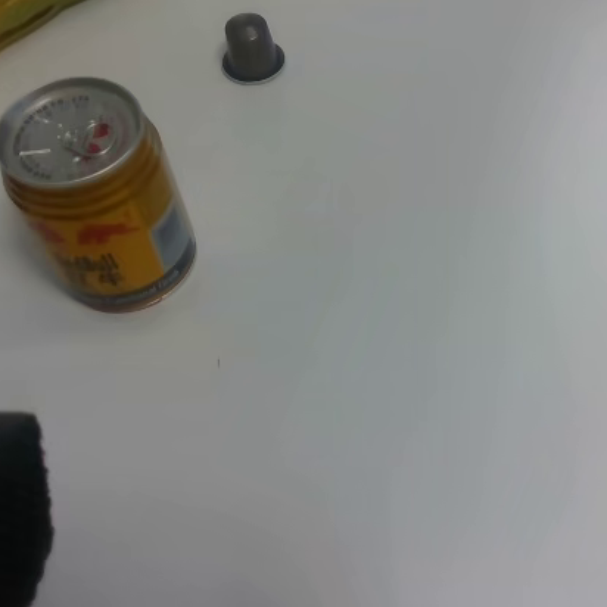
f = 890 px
Please estimate how far the small dark knob lies ahead of the gripper tips along its pointing axis.
(A) 41.6 centimetres (B) 23.2 centimetres
A
Under 10 centimetres from my fingertips to the can?
(A) No (B) Yes
A
Gripper aimed at the small dark knob, within 3.6 centimetres?
(A) Yes (B) No
B
